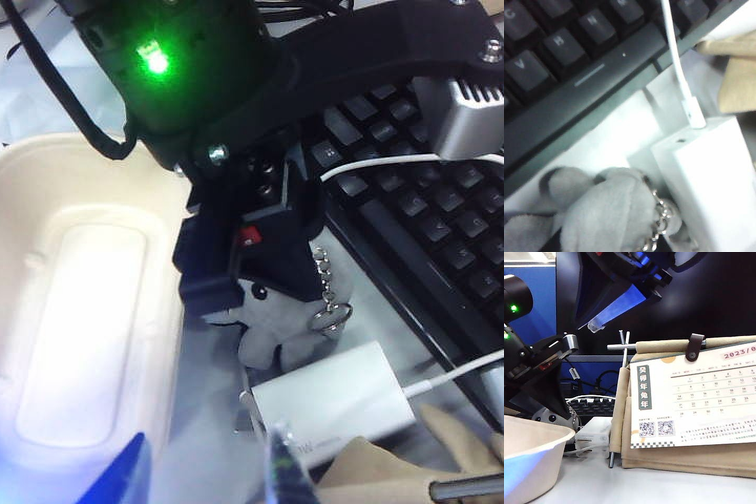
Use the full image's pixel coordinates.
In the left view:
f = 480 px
range offset the black keyboard at (457, 242) behind the point at (6, 484): 4.7 centimetres.
lens-to-white power adapter at (330, 405) distance: 22.3 centimetres.
the point at (360, 225) distance from lens: 27.6 centimetres.
estimated 3D distance, the black keyboard at (457, 242) to the fluffy octopus at (282, 320): 10.9 centimetres.
the fluffy octopus at (282, 320) depth estimate: 23.5 centimetres.
the point at (194, 324) distance from viewpoint: 26.9 centimetres.
range the point at (194, 324) to the white power adapter at (330, 405): 8.8 centimetres.
